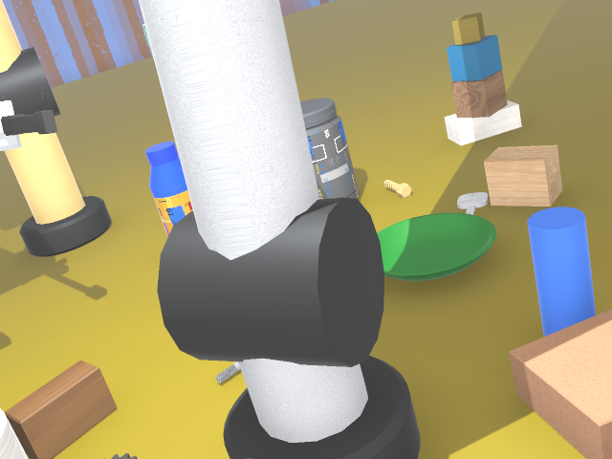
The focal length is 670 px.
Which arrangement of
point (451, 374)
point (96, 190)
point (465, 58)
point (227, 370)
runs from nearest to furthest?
point (451, 374) → point (227, 370) → point (465, 58) → point (96, 190)

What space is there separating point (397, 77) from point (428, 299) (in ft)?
2.516

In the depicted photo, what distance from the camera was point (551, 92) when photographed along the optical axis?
2.841ft

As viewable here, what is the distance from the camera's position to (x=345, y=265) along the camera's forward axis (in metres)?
0.297

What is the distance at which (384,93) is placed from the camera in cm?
110.0

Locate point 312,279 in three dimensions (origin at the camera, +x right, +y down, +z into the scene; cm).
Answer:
(0.2, 2.0, 27.3)

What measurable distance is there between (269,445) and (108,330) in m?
0.284

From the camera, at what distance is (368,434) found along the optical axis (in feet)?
1.050

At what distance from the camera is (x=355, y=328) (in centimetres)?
30.3

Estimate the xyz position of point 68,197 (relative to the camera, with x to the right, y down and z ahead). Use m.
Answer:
(-0.285, -0.038, 0.792)

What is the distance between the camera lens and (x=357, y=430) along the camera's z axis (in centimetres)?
32.5

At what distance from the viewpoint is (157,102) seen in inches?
64.75

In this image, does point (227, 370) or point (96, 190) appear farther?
point (96, 190)

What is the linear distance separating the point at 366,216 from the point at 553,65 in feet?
2.529

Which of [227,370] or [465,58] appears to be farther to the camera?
[465,58]

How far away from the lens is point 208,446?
39.6 cm

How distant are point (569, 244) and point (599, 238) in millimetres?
157

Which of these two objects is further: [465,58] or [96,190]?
[96,190]

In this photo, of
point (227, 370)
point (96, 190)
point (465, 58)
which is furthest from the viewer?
point (96, 190)

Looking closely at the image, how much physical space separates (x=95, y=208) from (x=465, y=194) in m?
0.439

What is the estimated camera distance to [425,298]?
0.487 meters

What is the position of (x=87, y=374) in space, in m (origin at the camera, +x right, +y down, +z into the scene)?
(-0.145, 0.096, 0.438)

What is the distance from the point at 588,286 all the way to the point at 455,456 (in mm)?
122
